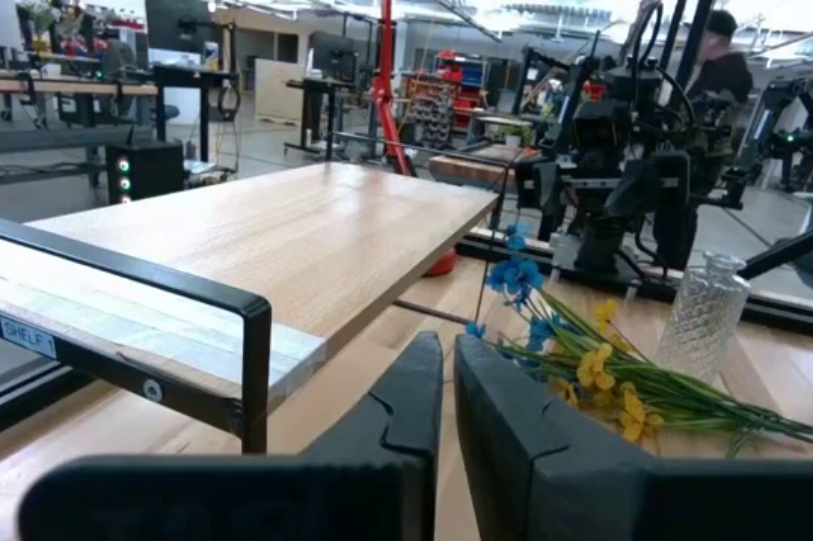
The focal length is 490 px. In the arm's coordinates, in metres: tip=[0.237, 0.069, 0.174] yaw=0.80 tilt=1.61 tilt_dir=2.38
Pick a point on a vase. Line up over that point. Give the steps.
Vase: pixel (714, 291)
Spot straight below the gripper: (428, 513)
Offset right in the picture ≈ 0.283 m
Offset up in the picture ≈ 0.326 m
Picture right, in the arm's axes = (cos(yaw), sin(yaw)) = (cos(0.80), sin(0.80)) = (0.697, 0.717)
Picture up, in the arm's axes = (-sin(yaw), cos(yaw)) = (-0.717, 0.697)
Move = offset right * picture right + offset up * picture up = 0.283 * (0.697, 0.717) + 0.326 * (-0.717, 0.697) = (-0.036, 0.430) m
Target = tip + move = (0.237, 0.069) + (-0.036, 0.430) = (0.201, 0.499) m
Length of the move = sqrt((-0.036)^2 + 0.430^2) = 0.432 m
Lined up already (within 0.02 m)? 0.432 >= 0.02, so no
